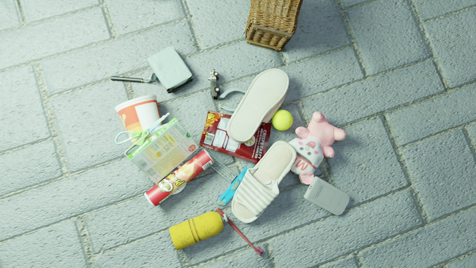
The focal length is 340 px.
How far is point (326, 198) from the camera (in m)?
1.021
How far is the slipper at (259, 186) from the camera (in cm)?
100.3
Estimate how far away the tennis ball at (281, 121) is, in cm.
106.0
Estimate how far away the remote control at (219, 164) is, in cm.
105.1
